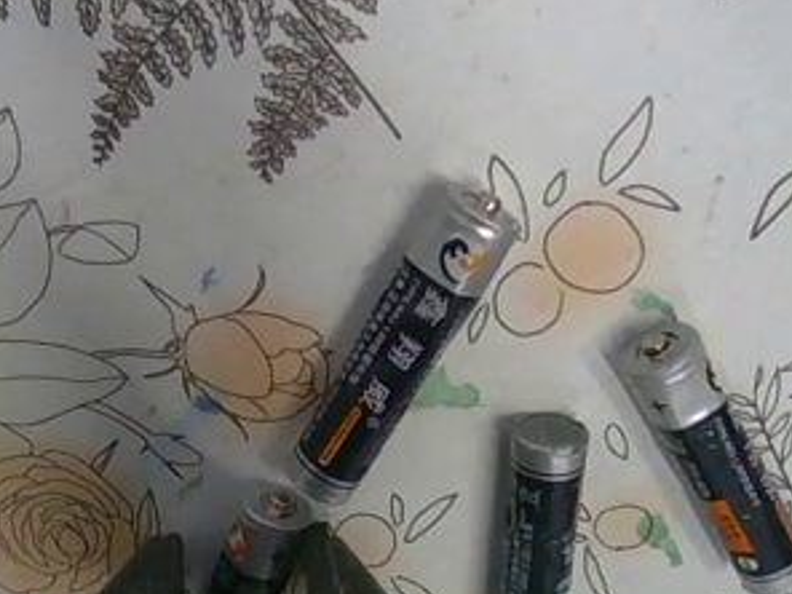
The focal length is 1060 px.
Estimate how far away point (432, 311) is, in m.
0.12
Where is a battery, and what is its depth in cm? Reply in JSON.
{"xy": [464, 239], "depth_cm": 11.7}
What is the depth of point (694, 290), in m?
0.13
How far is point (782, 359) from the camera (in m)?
0.14
